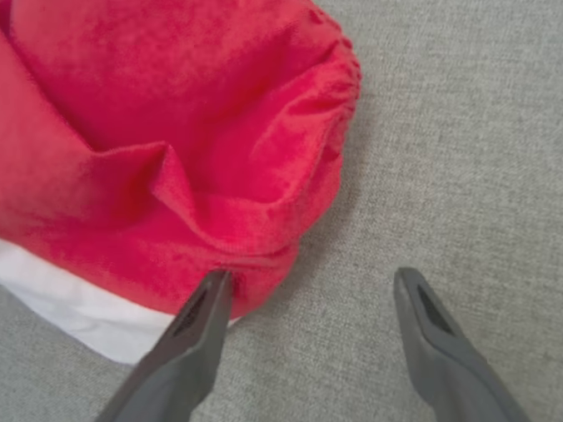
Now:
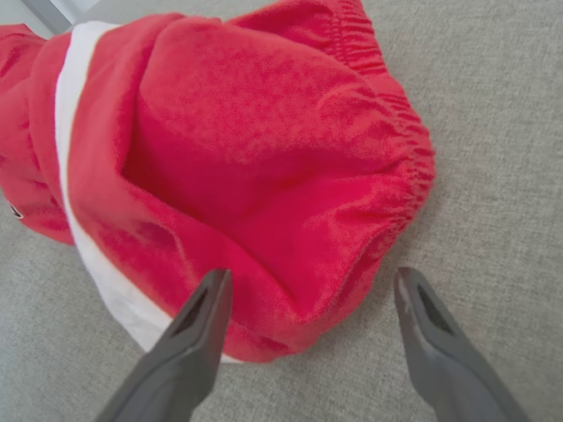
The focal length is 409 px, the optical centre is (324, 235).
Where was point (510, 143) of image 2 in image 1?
[389, 45]
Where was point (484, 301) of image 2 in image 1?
[358, 187]
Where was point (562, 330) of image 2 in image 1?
[422, 205]
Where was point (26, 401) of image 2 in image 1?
out of view
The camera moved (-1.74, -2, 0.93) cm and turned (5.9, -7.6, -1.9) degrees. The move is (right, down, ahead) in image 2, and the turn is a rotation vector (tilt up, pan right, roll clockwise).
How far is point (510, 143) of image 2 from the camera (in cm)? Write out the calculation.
Same point in image 1: (389, 45)
Lens distortion: small
Corrected for the turn = (389, 45) rotated by (-5.9, 7.6, 1.9) degrees = (448, 92)
Parallax in x = 448 - 510 = -62 px
Pixels from centre = 448 - 324 = 124 px
Depth = (focal length × move right - pixels from centre × move ahead) / parallax = (409 × (-1.74) - 124 × 0.93) / (-62) = (-711.66 - 115.32) / (-62) = -826.98 / (-62) = 13.3 cm
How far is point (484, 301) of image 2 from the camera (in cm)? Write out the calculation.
Same point in image 1: (358, 187)
Lens distortion: small
Corrected for the turn = (358, 187) rotated by (-5.9, 7.6, 1.9) degrees = (414, 231)
Parallax in x = 414 - 484 = -70 px
Pixels from centre = 414 - 324 = 90 px
Depth = (focal length × move right - pixels from centre × move ahead) / parallax = (409 × (-1.74) - 90 × 0.93) / (-70) = (-711.66 - 83.7) / (-70) = -795.36 / (-70) = 11.4 cm
